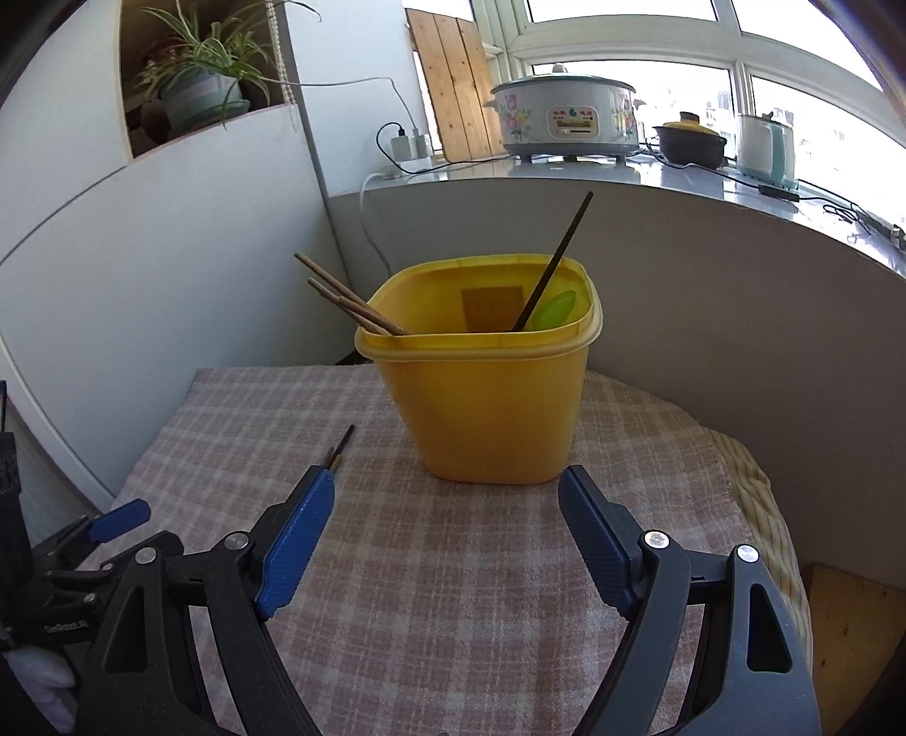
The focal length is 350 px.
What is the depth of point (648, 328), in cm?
31.1
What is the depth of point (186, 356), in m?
0.441
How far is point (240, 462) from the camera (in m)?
0.314
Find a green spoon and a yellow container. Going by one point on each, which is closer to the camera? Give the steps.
Green spoon: pixel (558, 309), depth ≈ 22.9 cm
Yellow container: pixel (482, 408), depth ≈ 19.4 cm
Comparison: 19.4 < 22.9
Closer: yellow container
